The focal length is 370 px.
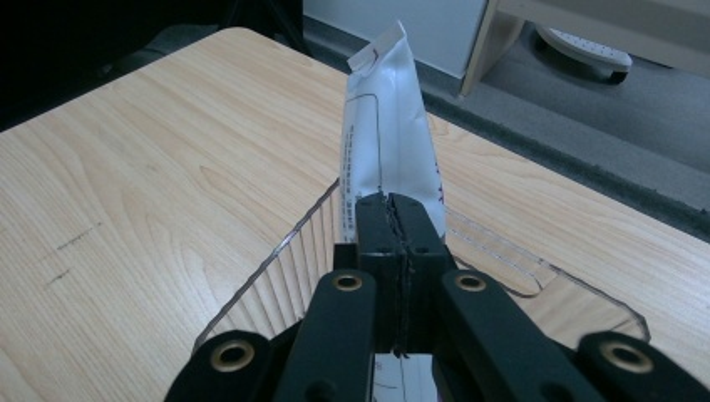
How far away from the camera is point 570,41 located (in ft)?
4.807

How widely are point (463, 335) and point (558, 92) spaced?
166.3 cm

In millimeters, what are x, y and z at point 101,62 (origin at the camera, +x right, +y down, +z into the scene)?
(-902, -492, 1287)

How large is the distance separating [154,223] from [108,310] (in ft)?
0.212

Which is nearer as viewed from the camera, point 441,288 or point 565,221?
point 441,288

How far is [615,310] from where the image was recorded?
0.234 m

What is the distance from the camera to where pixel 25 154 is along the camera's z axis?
29.3 cm

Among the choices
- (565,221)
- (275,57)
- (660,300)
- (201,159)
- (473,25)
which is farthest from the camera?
(473,25)

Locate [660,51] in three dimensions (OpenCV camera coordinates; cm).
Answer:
(83.0, -40.6, 98.0)

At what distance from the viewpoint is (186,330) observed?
0.700 feet

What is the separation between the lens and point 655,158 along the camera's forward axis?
1234 mm

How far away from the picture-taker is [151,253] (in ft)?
0.800

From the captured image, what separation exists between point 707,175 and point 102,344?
1650mm

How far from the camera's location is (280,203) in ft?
0.904

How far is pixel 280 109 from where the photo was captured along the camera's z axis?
34.6 centimetres

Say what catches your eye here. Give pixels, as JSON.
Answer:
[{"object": "white flat packet", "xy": [389, 126]}]

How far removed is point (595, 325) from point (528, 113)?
129.5cm

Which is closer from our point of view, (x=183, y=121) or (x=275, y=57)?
(x=183, y=121)
